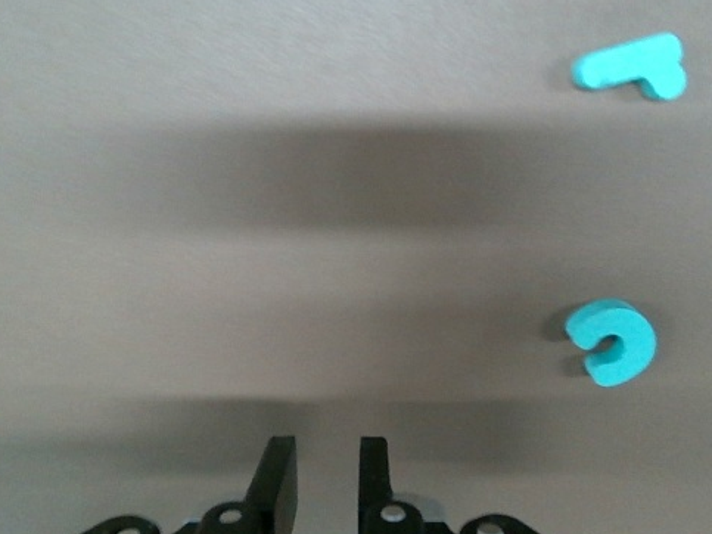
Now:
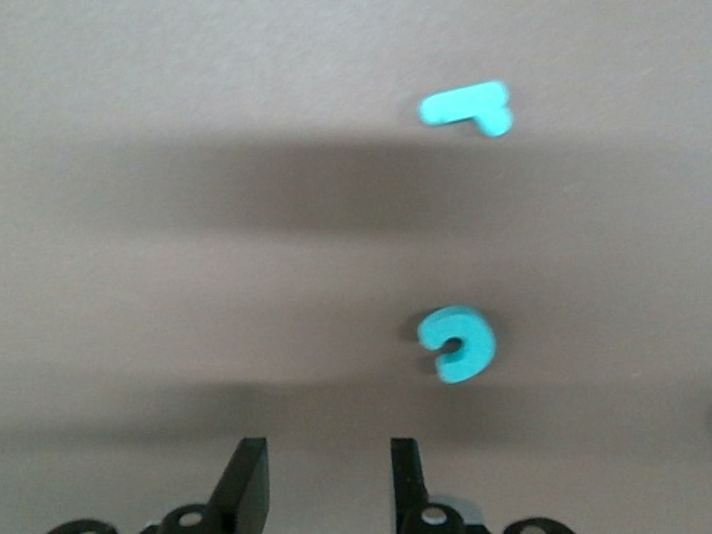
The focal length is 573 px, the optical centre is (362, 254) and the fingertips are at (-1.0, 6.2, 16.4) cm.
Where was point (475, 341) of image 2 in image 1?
[634, 338]
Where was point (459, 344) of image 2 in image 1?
[615, 342]
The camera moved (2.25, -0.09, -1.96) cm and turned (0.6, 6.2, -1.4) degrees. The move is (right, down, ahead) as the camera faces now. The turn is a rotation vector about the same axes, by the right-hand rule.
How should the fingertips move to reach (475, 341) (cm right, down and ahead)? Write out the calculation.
Same point in image 1: (634, 338)
Lens distortion: small
Corrected for the turn = (634, 338) rotated by (-0.6, -6.2, 1.4) degrees = (560, 346)
Disparity in x = 560 − 475 = 85 px
Pixels from centre = 560 − 362 = 198 px
Depth = (focal length × move right − pixels from centre × move ahead) / disparity = (573 × 2.25 − 198 × (-1.96)) / 85 = (1289.25 − (-388.08)) / 85 = 1677.33 / 85 = 19.7 cm
Right of the camera = (x − centre x) × depth / focal length = (475 − 362) × 19.7 / 573 = 3.9 cm
Down from the camera = (y − centre y) × depth / focal length = (341 − 254) × 19.7 / 573 = 3.0 cm
From the fingertips = (right, down, depth) − fingertips = (3.9, 3.0, 19.7) − (-1.0, 6.2, 16.4) = (4.9, -3.2, 3.3) cm
Between the fingers? no
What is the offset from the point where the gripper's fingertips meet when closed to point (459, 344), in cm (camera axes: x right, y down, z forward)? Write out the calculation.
Same point in image 1: (615, 342)
Lens distortion: small
Corrected for the turn = (615, 342) rotated by (-0.6, -6.2, 1.4) degrees = (542, 350)
Disparity in x = 542 − 459 = 83 px
Pixels from centre = 542 − 362 = 180 px
Depth = (focal length × move right − pixels from centre × move ahead) / disparity = (573 × 2.25 − 180 × (-1.96)) / 83 = (1289.25 − (-352.8)) / 83 = 1642.05 / 83 = 19.8 cm
Right of the camera = (x − centre x) × depth / focal length = (459 − 362) × 19.8 / 573 = 3.4 cm
Down from the camera = (y − centre y) × depth / focal length = (344 − 254) × 19.8 / 573 = 3.1 cm
From the fingertips = (right, down, depth) − fingertips = (3.4, 3.1, 19.8) − (-1.0, 6.2, 16.4) = (4.4, -3.1, 3.4) cm
Between the fingers? no
